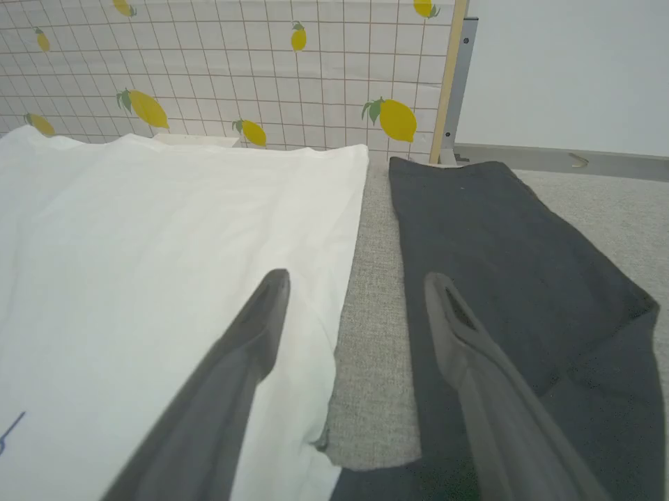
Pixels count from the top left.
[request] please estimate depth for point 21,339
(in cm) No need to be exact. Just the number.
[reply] 15
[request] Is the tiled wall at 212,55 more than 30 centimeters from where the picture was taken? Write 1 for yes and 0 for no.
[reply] 1
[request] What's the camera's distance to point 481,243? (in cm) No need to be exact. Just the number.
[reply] 19
